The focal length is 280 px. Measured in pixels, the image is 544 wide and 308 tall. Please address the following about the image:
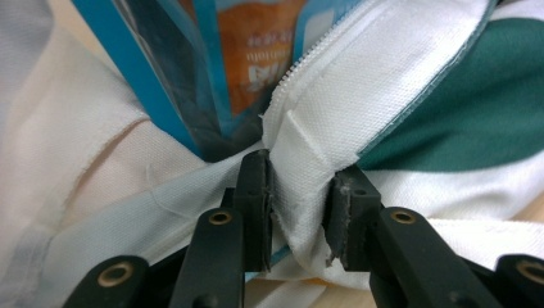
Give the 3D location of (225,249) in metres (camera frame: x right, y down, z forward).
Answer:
(-0.010, 0.021, 0.061)

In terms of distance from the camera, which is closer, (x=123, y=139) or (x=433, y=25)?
(x=433, y=25)

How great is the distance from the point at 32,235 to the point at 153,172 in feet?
0.185

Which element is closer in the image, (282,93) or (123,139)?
(282,93)

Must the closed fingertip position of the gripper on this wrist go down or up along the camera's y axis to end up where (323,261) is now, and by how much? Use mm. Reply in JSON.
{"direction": "down", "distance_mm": 31}

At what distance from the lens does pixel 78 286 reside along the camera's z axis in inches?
2.13

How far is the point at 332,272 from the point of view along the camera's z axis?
10.0 centimetres

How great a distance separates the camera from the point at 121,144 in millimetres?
139

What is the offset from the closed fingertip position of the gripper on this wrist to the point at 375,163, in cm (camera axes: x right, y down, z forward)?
(3.6, -0.3, 1.0)

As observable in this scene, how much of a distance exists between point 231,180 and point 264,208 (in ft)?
0.167

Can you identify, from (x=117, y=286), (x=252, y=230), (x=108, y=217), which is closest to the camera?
(x=117, y=286)

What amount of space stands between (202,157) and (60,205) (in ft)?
0.226

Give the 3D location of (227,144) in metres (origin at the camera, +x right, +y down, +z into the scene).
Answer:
(-0.023, -0.005, 0.147)

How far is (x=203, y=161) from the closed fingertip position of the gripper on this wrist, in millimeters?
60

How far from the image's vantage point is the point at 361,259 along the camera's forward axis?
3.12 inches

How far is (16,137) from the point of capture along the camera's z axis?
153 mm

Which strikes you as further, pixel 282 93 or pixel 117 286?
pixel 282 93

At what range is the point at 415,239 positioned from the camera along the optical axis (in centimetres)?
6.3

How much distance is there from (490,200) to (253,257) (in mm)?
114

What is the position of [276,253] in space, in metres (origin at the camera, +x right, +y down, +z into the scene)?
(0.002, 0.040, 0.111)

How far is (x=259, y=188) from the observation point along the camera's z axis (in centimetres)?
8.1

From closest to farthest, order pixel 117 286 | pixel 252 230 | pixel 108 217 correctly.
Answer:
pixel 117 286, pixel 252 230, pixel 108 217

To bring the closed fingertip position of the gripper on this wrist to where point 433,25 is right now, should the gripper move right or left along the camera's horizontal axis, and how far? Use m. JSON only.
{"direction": "right", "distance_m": 0.042}

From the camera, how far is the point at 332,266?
0.324ft

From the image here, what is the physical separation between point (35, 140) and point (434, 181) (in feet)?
0.665

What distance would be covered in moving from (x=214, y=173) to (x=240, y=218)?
59 mm

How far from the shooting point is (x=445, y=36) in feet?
0.286
